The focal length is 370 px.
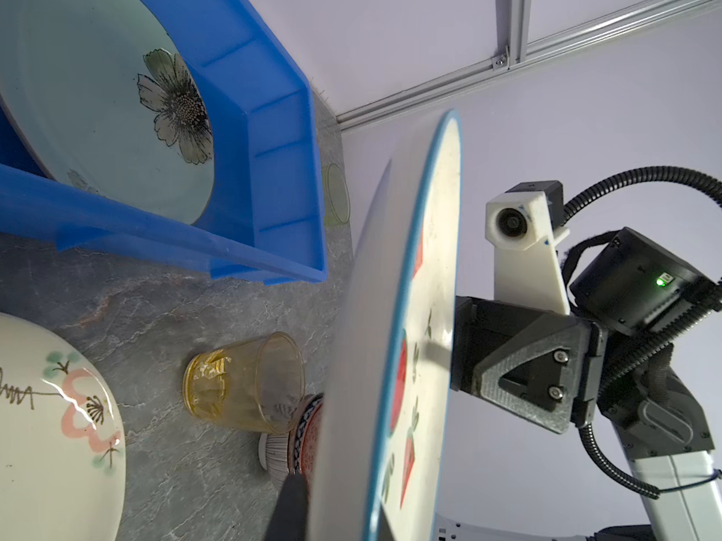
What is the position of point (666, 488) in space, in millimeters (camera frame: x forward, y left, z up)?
(355, -265, -181)

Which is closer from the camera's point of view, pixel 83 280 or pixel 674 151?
pixel 83 280

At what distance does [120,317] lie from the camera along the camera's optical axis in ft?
0.910

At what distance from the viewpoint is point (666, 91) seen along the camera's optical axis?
763 mm

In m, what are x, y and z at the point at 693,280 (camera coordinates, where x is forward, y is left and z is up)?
(0.279, -0.221, -0.007)

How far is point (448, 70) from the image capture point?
33.24 inches

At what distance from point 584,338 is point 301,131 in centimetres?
36.6

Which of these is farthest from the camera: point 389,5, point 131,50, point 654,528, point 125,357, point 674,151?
point 674,151

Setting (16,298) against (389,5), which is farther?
(389,5)

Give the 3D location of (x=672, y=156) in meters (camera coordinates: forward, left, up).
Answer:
(0.750, -0.556, 0.191)

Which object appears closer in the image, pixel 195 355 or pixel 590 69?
pixel 195 355

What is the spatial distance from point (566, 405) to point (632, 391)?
117mm

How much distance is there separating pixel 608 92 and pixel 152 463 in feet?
3.080

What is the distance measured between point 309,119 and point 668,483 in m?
0.492

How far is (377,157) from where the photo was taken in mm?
900

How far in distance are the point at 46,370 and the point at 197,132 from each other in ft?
0.805

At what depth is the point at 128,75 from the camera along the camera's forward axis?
11.70 inches

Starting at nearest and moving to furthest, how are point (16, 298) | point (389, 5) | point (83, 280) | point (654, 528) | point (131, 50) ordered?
point (16, 298)
point (83, 280)
point (131, 50)
point (654, 528)
point (389, 5)

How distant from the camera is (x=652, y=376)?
1.023 ft

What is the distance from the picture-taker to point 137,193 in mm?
286

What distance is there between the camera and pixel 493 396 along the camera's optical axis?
0.699 ft

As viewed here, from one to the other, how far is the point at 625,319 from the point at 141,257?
1.247 ft

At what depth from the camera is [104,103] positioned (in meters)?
0.271
